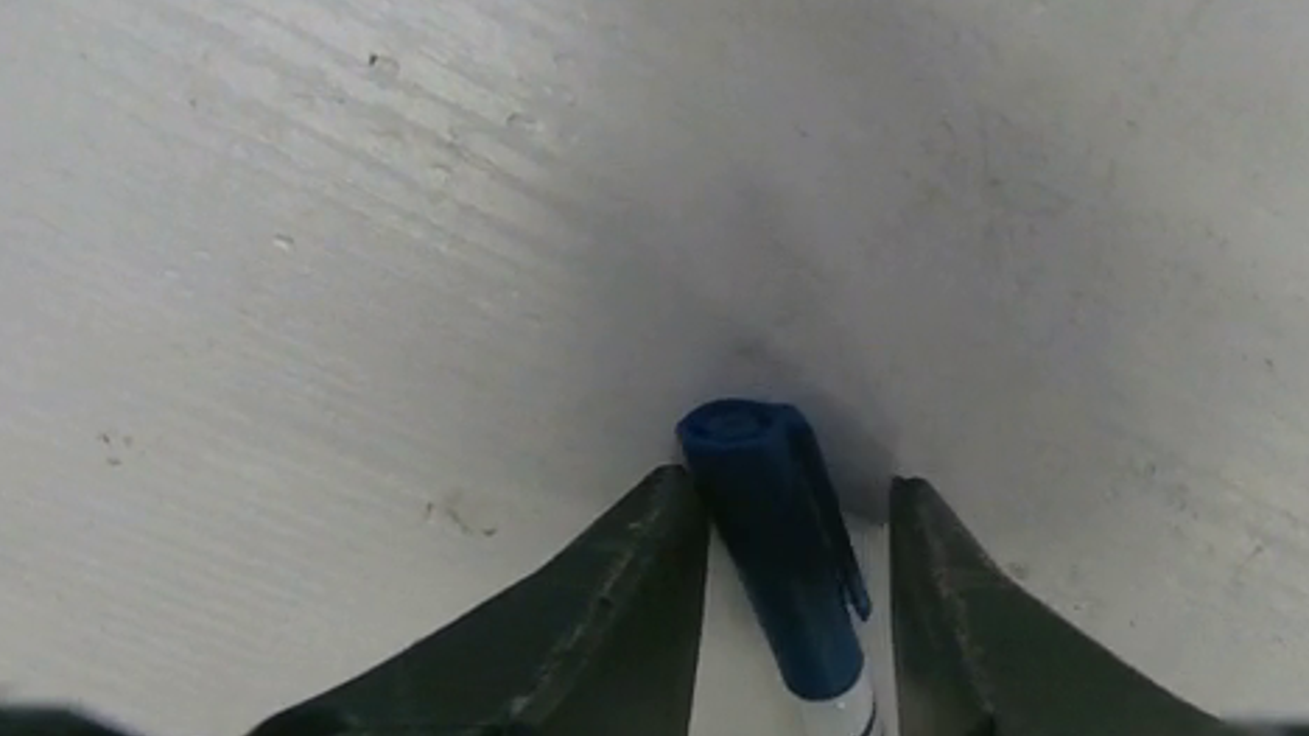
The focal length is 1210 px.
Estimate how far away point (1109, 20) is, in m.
0.127
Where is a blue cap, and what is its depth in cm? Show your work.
Pixel: (753, 454)
Opposite edges: (738, 564), (840, 519)
Span in the image = sqrt((840 - 738)**2 + (564 - 519)**2) = 111 px
Actual span ~ 1.4 cm
Distance = focal length * actual span / span in the image = 1210 * 1.4 / 111 = 15.3 cm
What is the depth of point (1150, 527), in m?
0.157
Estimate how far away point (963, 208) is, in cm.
13.6
